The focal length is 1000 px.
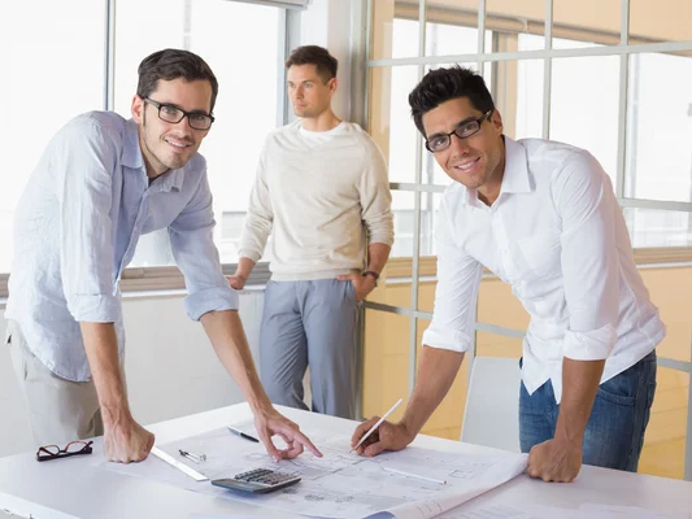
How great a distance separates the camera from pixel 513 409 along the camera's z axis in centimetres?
266

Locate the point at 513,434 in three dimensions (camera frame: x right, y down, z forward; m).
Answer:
(0.44, 0.46, 2.65)

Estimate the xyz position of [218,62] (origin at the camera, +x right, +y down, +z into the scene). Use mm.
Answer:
(-585, -905, 4586)

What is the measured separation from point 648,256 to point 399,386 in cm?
149

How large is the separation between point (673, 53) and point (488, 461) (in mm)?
1810

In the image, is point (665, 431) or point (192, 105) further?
point (665, 431)

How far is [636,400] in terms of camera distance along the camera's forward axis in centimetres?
230

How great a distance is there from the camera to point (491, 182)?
232 cm

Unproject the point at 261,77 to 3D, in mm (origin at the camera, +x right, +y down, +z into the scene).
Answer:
(-405, -875, 4783)

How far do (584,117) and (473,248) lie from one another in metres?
1.44

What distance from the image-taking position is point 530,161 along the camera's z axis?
2247 mm

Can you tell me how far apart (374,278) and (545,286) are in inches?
78.5

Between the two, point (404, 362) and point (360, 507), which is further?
point (404, 362)

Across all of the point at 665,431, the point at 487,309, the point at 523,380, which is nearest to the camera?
the point at 523,380

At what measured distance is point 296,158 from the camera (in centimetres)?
424

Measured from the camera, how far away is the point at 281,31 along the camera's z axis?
4.81 metres

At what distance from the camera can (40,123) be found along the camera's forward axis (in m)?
4.03

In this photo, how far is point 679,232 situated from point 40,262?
2063 mm

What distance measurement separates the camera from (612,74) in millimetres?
3492

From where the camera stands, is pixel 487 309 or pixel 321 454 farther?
pixel 487 309

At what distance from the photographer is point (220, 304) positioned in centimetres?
238

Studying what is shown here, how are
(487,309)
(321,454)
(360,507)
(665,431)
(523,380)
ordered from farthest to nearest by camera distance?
(487,309) → (665,431) → (523,380) → (321,454) → (360,507)

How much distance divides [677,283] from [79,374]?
198 centimetres
